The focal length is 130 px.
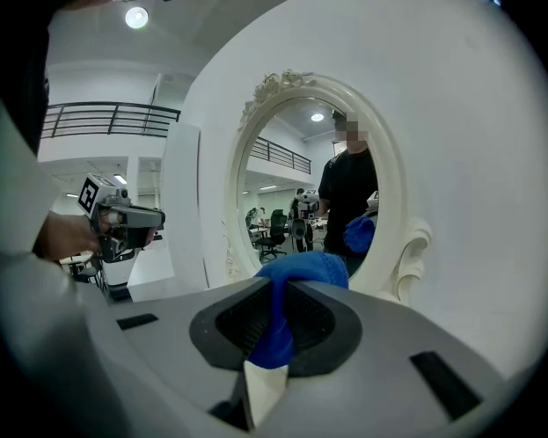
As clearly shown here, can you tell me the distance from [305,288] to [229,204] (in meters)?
0.458

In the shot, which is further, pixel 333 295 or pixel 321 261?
pixel 321 261

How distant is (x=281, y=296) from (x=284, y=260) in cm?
3.0

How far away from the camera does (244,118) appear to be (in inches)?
14.17

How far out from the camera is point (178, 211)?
2.761ft

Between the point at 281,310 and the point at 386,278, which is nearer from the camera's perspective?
the point at 281,310

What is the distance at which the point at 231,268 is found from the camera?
530 mm

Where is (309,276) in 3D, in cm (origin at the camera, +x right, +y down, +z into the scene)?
(2.8, 4.6, 10.0)

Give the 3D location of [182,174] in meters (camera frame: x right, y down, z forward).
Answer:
(-0.677, -0.323, 0.844)

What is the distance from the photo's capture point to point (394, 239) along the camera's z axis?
6.06 inches

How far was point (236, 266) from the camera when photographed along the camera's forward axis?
1.653ft

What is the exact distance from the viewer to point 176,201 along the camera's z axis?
32.66 inches

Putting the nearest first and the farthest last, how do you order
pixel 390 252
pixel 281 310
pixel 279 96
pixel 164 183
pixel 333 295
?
pixel 333 295 < pixel 281 310 < pixel 390 252 < pixel 279 96 < pixel 164 183

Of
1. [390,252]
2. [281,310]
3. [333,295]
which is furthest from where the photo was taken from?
[390,252]

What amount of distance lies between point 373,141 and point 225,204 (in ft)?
1.583

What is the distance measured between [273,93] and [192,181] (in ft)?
2.896

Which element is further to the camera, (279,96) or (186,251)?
(186,251)

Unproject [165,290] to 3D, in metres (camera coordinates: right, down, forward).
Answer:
(-0.796, 0.532, 0.759)

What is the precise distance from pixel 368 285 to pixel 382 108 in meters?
0.295

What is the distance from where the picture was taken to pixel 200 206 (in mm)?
930

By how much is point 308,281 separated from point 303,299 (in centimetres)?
1.9

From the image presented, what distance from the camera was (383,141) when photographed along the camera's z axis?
14.5 centimetres

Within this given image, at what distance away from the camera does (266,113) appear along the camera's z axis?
0.332 m
